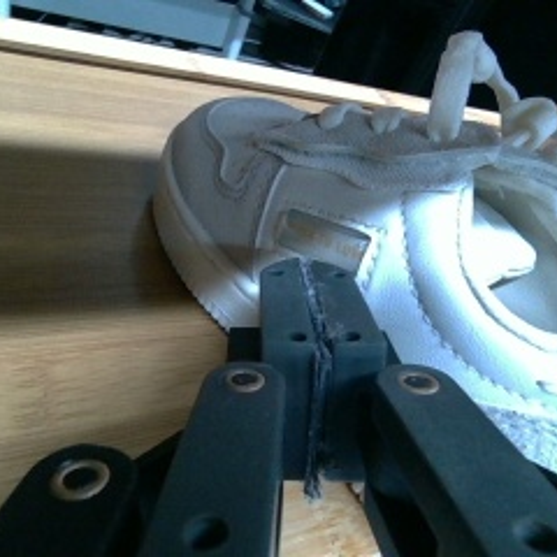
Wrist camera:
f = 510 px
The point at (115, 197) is 0 inches above the shelf.
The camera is 4 inches above the shelf.
